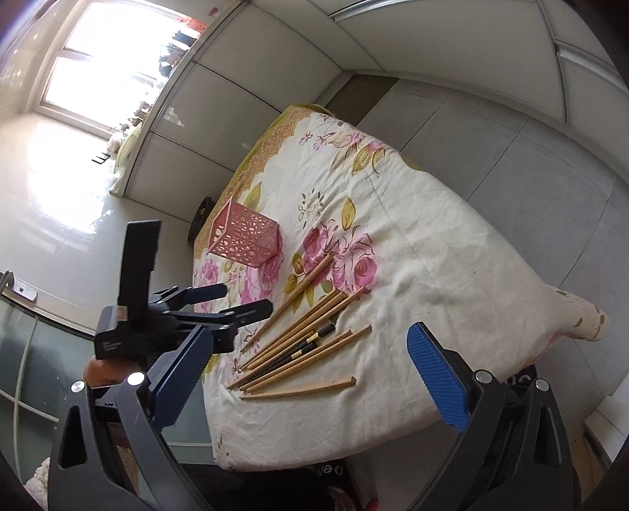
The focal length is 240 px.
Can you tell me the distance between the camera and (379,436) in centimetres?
17.4

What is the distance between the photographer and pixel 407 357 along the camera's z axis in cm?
18.7

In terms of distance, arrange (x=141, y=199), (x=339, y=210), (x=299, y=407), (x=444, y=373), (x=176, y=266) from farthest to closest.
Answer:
(x=141, y=199), (x=176, y=266), (x=339, y=210), (x=299, y=407), (x=444, y=373)

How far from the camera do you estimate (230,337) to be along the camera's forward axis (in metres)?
0.161

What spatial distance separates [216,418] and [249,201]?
0.502 m

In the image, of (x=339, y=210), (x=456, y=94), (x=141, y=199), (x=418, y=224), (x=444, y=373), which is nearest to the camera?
(x=444, y=373)

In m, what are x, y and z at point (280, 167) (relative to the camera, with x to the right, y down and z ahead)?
(-0.068, -0.208, 0.514)

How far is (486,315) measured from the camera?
5.76 inches

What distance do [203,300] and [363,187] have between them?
246 millimetres

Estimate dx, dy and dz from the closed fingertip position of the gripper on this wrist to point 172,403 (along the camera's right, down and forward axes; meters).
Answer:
(-0.053, 0.017, -0.061)

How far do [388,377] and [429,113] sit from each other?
798 millimetres

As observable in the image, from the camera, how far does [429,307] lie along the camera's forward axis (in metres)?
0.188

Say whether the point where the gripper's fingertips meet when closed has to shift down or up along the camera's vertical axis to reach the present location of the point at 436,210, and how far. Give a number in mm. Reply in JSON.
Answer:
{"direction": "up", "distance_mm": 84}

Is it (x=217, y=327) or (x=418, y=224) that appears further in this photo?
(x=418, y=224)

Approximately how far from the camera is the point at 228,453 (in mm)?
317

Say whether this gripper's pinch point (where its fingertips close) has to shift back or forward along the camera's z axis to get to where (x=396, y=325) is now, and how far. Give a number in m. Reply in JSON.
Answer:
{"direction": "forward", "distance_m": 0.078}

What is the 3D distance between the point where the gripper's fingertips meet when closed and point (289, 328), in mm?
193

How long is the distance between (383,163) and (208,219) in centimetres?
68.5

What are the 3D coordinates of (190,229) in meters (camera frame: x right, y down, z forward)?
(-0.662, -0.169, 1.215)

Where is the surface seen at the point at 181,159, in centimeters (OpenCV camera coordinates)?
(-66.3, -51.8, 104.5)

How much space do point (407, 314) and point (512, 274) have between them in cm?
10.0

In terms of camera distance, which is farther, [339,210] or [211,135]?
[211,135]

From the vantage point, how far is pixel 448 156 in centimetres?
54.1

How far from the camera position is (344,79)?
1038 millimetres

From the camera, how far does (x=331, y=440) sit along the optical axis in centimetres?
20.7

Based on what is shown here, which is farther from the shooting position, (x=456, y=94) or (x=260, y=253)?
(x=456, y=94)

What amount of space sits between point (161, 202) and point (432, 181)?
1.358 meters
